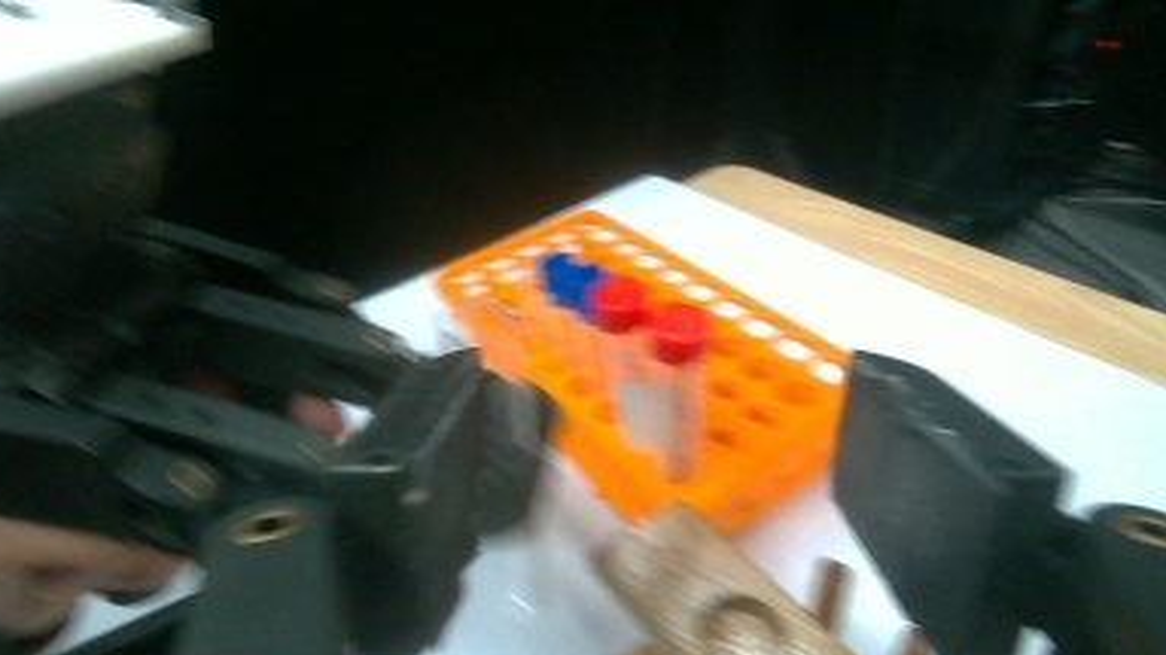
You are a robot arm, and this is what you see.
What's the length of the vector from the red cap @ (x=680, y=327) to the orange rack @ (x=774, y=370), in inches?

~4.2 inches

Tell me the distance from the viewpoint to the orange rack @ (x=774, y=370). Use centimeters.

~30.4 centimeters

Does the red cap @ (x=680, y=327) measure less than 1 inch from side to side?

Yes

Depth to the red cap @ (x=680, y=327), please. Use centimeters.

~21.2 centimeters

